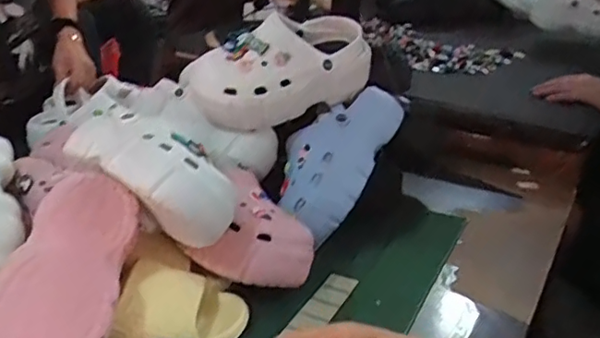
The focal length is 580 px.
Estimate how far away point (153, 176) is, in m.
0.627
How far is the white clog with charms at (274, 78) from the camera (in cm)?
78.7
